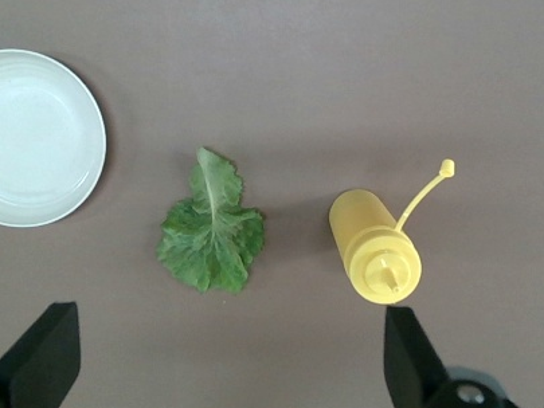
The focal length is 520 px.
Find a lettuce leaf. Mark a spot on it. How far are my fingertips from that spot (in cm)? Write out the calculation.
Where the fingertips would meet: at (237, 318), depth ≈ 16.4 cm
Lettuce leaf: at (211, 243), depth ≈ 58.8 cm
Forward = object depth − fingertip depth = 58.8 − 16.4 = 42.4 cm
Right of the fingertips ≈ -5.7 cm
Down from the fingertips ≈ 6.9 cm
Straight-line distance = √(forward² + right² + down²) = √(42.4² + (-5.7)² + 6.9²) = 43.3 cm
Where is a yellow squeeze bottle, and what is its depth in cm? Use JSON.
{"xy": [374, 259], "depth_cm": 43.2}
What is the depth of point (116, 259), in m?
0.612
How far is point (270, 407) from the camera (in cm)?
63.3
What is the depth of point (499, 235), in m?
0.602
